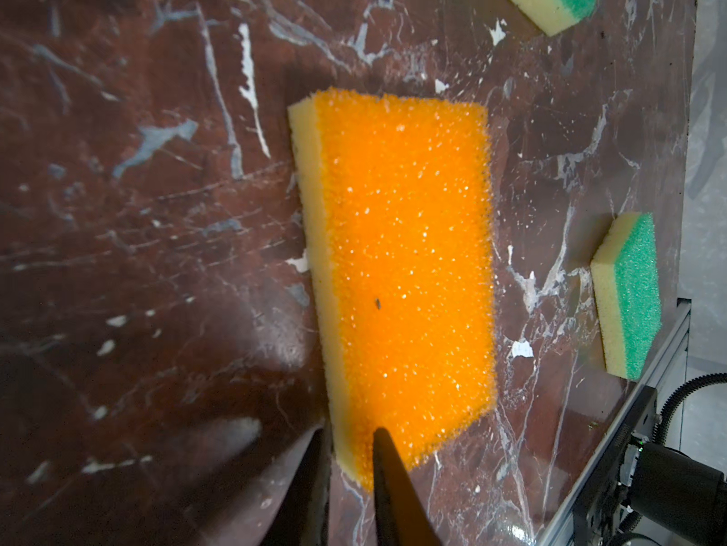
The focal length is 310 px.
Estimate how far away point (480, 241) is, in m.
0.12
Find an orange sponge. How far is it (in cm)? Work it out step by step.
Location: (407, 264)
Edge pixels: (385, 95), (432, 453)
Size in the image = √((432 - 385)² + (453 - 95)²) = 361 px
Actual size ≈ 11.3 cm
Distance = focal length · actual size / size in the image = 310 · 11.3 / 361 = 9.7 cm
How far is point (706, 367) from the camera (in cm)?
48.0
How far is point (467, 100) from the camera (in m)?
0.14
